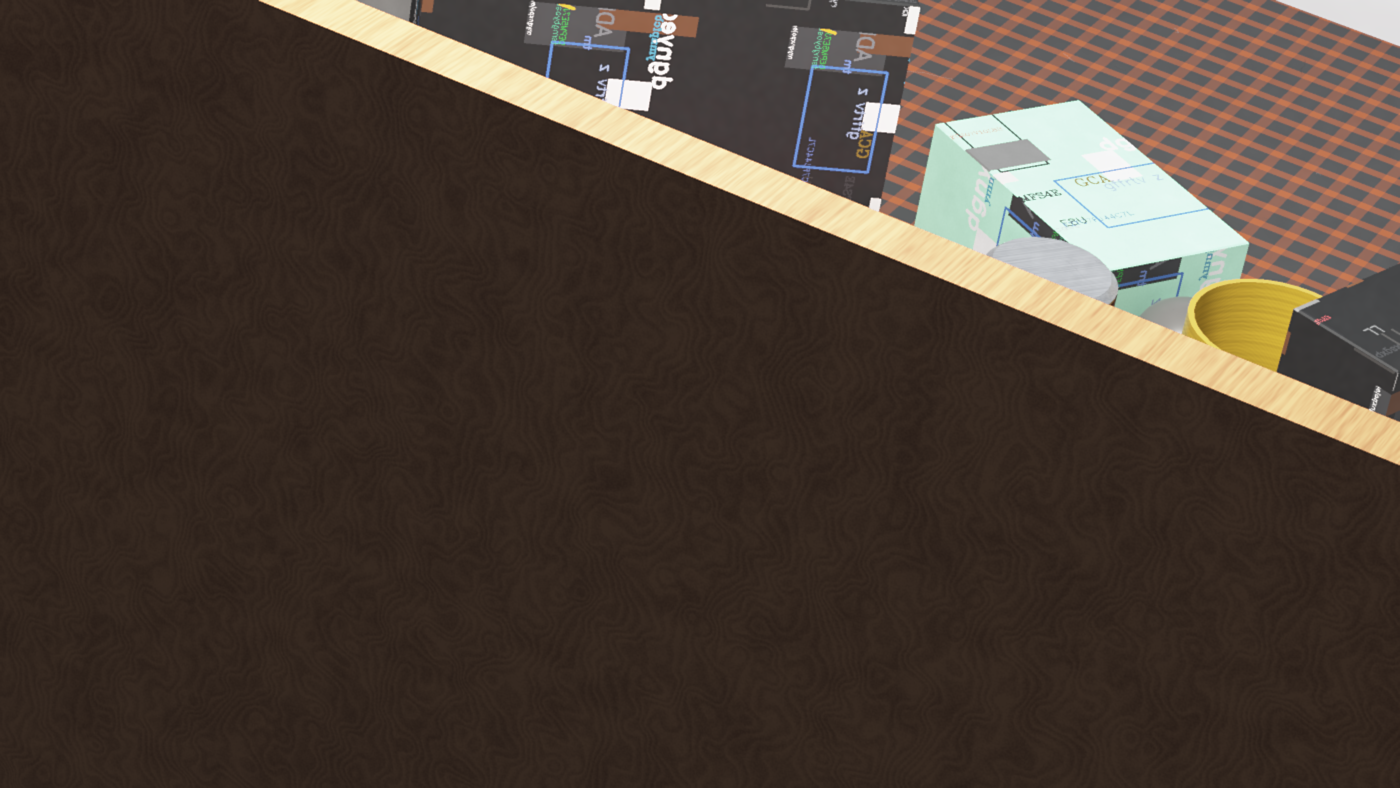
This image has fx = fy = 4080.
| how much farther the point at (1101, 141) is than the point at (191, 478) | 0.90 m. |
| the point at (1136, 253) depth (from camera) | 2.09 m. |
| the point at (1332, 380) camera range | 1.81 m. |
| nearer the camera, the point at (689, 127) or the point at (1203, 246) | The point at (689, 127). |
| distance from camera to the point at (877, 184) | 1.80 m. |
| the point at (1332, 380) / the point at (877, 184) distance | 0.22 m. |
